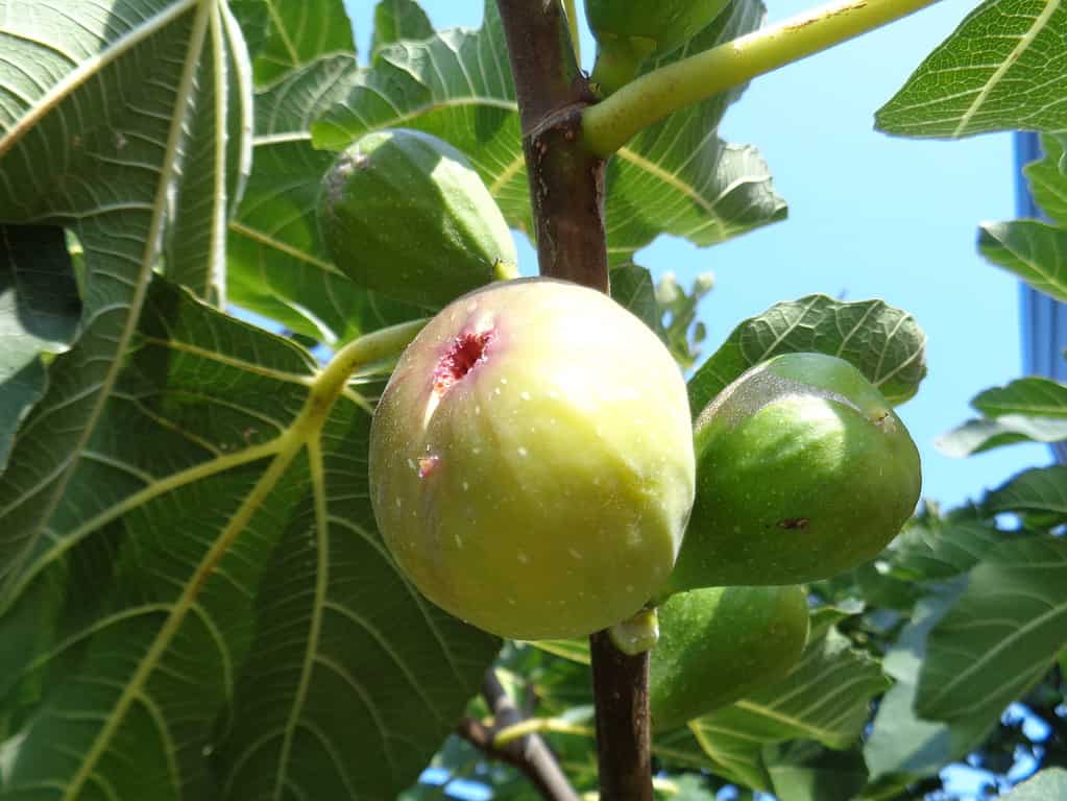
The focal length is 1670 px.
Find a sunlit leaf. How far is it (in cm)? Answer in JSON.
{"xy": [822, 333], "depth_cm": 32.1}
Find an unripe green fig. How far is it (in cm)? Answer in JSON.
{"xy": [534, 461], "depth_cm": 23.3}
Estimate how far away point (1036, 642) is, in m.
0.401
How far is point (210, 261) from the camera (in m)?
0.374
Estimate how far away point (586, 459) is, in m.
0.234
